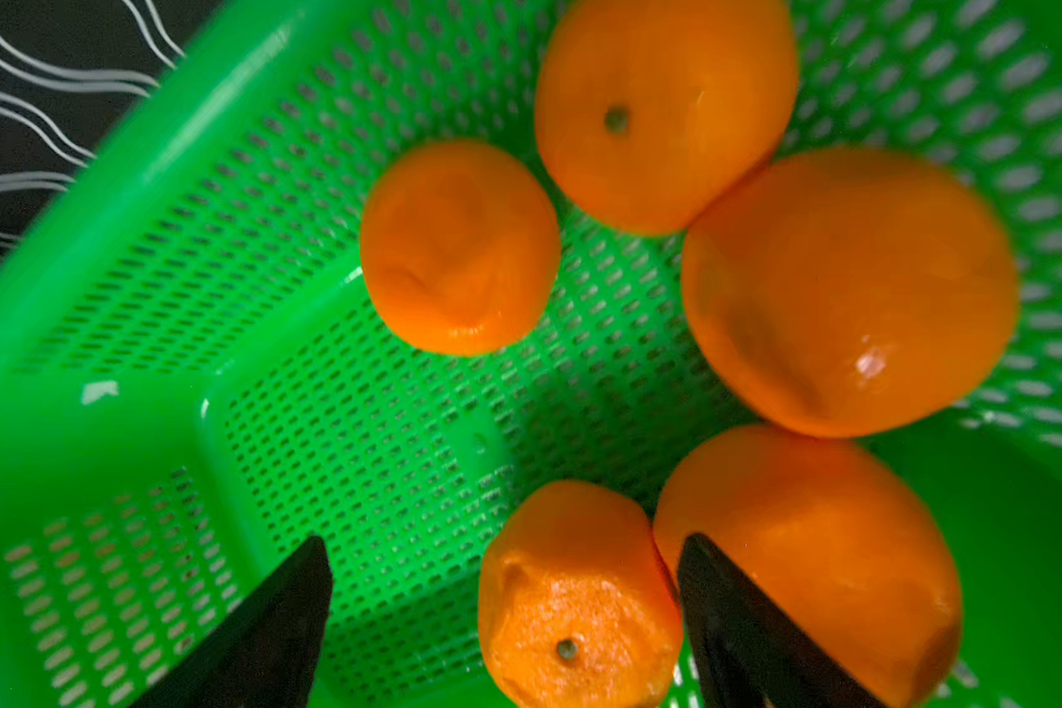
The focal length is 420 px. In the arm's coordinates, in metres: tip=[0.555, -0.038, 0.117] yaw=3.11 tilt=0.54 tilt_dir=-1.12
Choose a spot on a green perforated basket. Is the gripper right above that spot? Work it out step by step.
Green perforated basket: pixel (180, 406)
Going straight down, the gripper lands at: (566, 450)
Offset right in the image ≈ -0.203 m
Offset up in the image ≈ 0.008 m
Image right, in the arm's axes = (cos(yaw), sin(yaw)) = (cos(3.11), sin(3.11)) = (-1.000, 0.032)
Image up, in the arm's axes = (-sin(yaw), cos(yaw)) = (-0.032, -1.000)
Move = offset right × image right + offset up × image up = -0.203 × (-1.000, 0.032) + 0.008 × (-0.032, -1.000) = (0.203, -0.014) m
Target = tip + move = (0.555, -0.038) + (0.203, -0.014) = (0.758, -0.052) m
Length of the move = √(0.203² + (-0.014)²) = 0.203 m
Lined up (within 0.02 m)? 0.203 ≥ 0.02, so no
